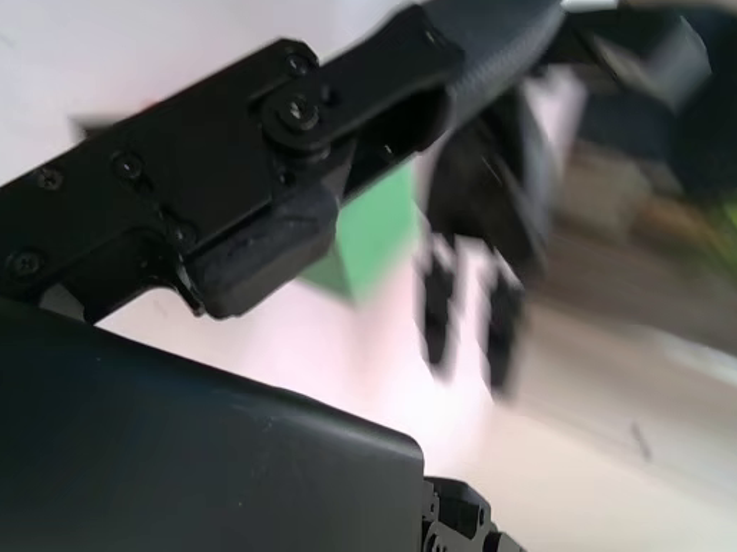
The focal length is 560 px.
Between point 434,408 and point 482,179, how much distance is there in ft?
1.73

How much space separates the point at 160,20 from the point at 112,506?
0.28 metres

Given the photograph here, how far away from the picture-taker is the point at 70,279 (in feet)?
0.27

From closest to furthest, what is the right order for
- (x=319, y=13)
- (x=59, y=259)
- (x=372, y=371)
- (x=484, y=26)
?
(x=59, y=259) → (x=484, y=26) → (x=319, y=13) → (x=372, y=371)

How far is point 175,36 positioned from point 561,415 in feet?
3.78

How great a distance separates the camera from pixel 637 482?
1.08m

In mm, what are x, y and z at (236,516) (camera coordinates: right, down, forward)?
(-17, 31, 70)

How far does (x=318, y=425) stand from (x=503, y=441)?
3.820 ft

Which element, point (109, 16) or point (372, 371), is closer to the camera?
point (109, 16)

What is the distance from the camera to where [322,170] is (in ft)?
0.31

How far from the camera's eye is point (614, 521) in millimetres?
1032

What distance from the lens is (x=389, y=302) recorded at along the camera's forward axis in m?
0.55

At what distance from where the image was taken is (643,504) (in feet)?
3.45

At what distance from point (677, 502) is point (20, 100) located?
1.21 metres

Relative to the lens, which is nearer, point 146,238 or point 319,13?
point 146,238

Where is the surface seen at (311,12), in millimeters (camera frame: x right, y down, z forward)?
(-35, -159, 347)

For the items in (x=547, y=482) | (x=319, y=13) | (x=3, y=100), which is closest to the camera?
(x=3, y=100)

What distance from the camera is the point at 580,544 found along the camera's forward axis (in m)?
1.00

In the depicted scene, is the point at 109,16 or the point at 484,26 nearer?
the point at 484,26

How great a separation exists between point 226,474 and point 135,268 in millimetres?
37

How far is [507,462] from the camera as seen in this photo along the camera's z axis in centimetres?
112.9

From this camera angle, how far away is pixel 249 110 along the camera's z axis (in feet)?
0.30

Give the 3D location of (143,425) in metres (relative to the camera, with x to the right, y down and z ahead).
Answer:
(-0.026, 0.017, 0.064)
